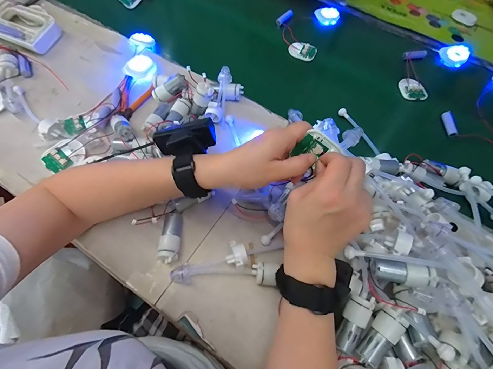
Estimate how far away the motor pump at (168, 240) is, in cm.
34.1
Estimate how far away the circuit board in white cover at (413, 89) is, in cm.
51.7
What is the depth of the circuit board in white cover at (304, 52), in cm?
55.1
